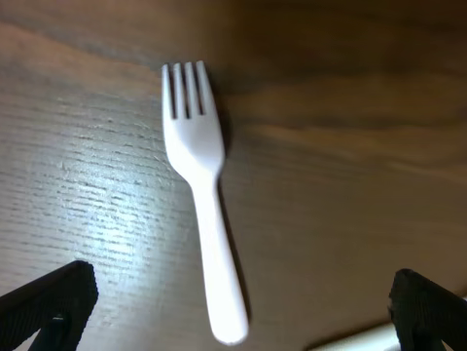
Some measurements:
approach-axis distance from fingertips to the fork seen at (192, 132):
0.060 metres
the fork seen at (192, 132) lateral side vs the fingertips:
left
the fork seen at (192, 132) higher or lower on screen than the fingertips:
higher
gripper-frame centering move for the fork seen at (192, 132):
0.021 metres left, 0.031 metres up
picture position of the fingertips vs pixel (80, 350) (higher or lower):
higher
